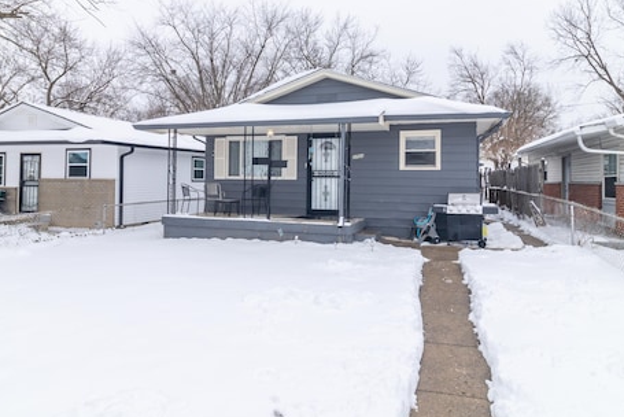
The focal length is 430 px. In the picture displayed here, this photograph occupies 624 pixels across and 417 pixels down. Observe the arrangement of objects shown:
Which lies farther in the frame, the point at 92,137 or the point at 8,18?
the point at 92,137

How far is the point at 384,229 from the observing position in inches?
391

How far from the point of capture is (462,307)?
209 inches

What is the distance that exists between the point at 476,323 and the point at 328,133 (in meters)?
6.32

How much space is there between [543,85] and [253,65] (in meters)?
22.2

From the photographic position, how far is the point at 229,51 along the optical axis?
97.4 ft

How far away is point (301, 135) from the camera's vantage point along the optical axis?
10.4 m

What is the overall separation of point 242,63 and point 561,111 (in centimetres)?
2458

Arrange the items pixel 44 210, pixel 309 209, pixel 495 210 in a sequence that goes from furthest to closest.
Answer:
1. pixel 44 210
2. pixel 309 209
3. pixel 495 210

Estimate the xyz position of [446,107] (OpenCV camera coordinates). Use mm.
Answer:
(2610, -1975, 8365)

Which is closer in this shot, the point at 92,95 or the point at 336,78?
the point at 336,78

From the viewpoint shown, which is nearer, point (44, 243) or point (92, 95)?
point (44, 243)

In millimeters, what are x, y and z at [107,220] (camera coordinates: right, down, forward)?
(-5904, 315, 12417)

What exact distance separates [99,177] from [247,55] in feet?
64.5

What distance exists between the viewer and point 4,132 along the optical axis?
1373 cm

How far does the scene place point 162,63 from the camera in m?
29.1

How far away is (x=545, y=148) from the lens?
14340mm

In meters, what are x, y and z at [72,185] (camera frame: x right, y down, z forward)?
(-7.13, -0.69, 12.67)

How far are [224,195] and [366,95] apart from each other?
165 inches

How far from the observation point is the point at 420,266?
277 inches

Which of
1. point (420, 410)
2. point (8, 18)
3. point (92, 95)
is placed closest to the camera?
point (420, 410)

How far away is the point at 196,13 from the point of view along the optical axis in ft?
94.2

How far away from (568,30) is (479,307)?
2899cm
